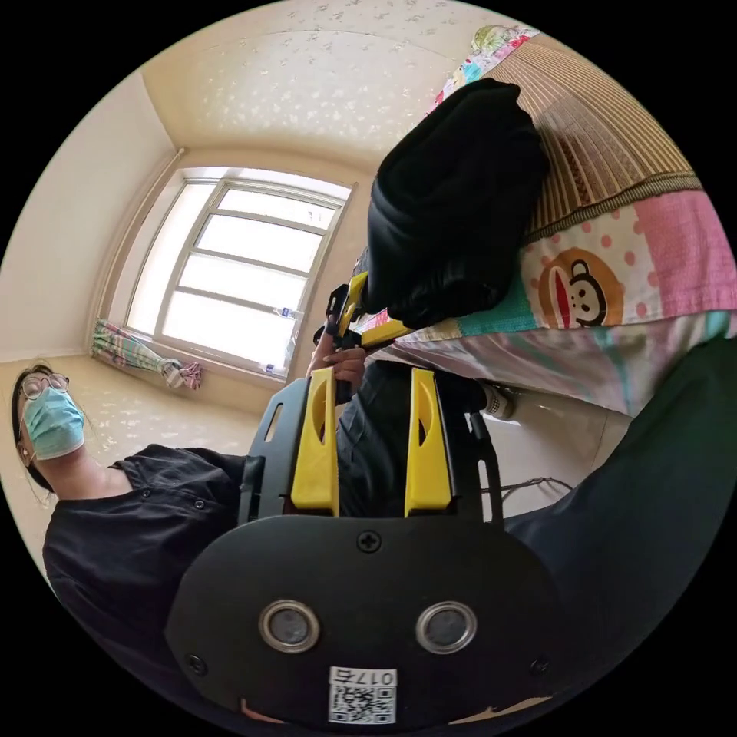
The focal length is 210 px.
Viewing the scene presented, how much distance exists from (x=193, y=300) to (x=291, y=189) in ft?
4.44

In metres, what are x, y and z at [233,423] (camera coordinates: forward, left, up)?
(1.326, 0.957, -0.330)

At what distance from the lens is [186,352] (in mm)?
1425

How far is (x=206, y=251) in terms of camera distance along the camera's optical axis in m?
1.44

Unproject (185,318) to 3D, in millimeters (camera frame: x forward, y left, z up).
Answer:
(1493, 1671, 521)

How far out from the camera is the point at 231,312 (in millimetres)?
1592

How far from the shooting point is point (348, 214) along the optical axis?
1.50m

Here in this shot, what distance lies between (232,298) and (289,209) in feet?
3.19

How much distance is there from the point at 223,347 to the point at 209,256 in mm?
874

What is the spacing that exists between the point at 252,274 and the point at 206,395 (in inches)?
43.25

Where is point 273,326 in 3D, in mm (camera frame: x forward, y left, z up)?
(1683, 806, 418)

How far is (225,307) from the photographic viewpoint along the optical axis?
5.161 feet

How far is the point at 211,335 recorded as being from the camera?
1.57 meters

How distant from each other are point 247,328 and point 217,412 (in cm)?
73.7

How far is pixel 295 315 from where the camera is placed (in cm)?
164.2

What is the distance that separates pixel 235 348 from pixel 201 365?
1.055ft

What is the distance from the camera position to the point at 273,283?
5.372 ft

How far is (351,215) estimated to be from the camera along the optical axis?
1.50m

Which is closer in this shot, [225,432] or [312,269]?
[225,432]

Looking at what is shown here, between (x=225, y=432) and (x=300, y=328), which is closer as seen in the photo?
(x=225, y=432)
